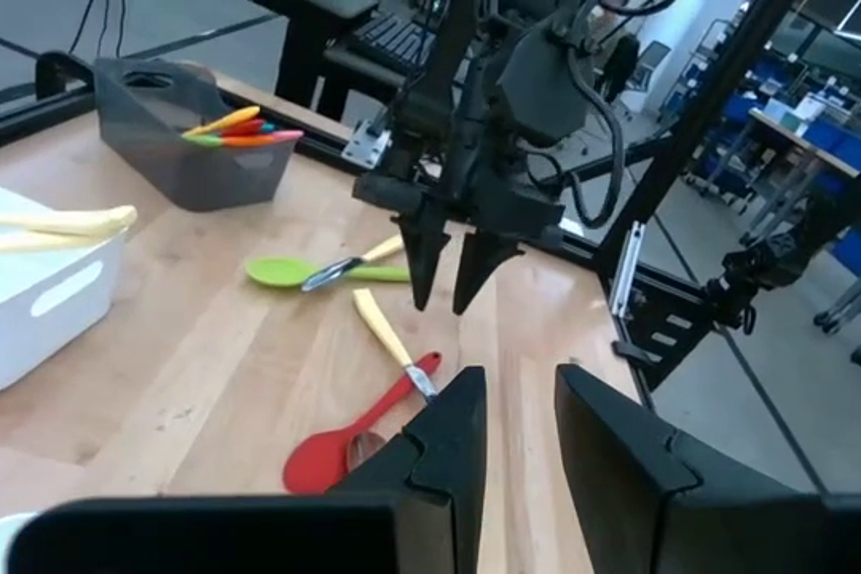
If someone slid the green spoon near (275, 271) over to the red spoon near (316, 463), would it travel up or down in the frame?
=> down
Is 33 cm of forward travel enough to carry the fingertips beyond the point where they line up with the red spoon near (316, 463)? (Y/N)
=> Y
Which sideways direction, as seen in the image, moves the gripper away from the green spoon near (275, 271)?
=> right
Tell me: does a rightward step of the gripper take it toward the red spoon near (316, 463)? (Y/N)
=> N
